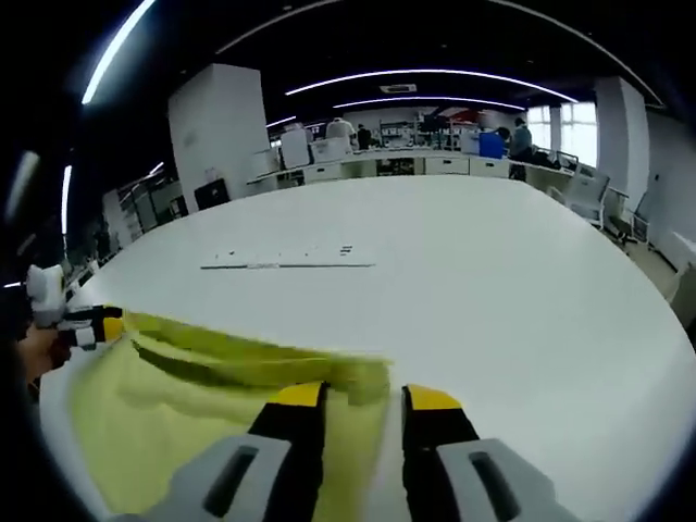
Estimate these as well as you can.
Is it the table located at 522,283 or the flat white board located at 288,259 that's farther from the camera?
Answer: flat white board
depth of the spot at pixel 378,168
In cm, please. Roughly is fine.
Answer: 386
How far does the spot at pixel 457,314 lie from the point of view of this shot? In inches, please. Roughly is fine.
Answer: 7
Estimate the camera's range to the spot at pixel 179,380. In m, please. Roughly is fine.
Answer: 0.12
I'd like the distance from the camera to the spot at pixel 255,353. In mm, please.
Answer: 143
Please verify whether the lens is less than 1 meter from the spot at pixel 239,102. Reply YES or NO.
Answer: NO
